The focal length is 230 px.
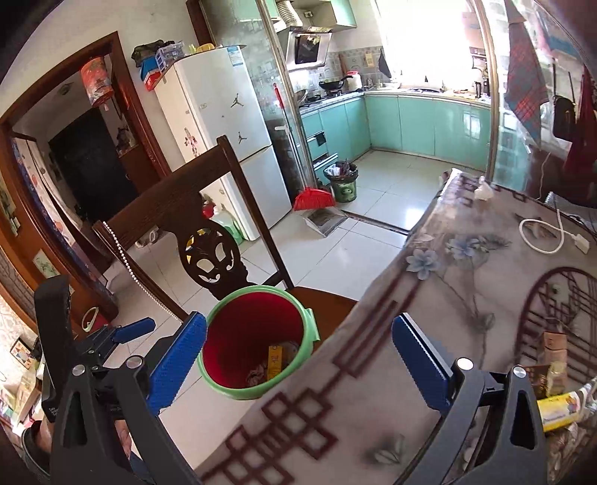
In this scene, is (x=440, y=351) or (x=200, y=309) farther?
(x=200, y=309)

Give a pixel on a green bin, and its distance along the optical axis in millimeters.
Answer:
[343,184], 1741 millimeters

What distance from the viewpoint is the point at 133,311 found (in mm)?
1556

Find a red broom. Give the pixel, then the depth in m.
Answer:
(313, 197), 1.641 m

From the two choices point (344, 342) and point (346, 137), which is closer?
point (344, 342)

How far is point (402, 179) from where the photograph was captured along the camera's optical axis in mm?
1942

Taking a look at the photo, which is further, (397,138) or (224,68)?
(397,138)

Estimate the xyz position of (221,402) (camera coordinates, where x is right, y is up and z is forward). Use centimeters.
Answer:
(-38.9, -75.2, 91.6)

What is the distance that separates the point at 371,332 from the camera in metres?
0.28

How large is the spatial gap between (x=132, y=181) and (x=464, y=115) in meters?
3.83

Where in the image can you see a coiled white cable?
(548, 233)

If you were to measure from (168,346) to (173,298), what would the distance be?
175.9 cm

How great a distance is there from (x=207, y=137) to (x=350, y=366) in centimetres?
141.9

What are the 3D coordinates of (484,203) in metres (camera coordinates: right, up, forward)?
(0.427, 0.111, 0.394)

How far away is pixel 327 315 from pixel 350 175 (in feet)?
4.31

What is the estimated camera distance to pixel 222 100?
1.16m

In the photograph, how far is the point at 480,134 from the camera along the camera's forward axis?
152.0 cm

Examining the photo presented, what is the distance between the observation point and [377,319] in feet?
0.96

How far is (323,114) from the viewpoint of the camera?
72.78 inches

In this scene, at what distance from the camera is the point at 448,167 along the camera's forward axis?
1.95 meters

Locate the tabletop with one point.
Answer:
(466, 298)
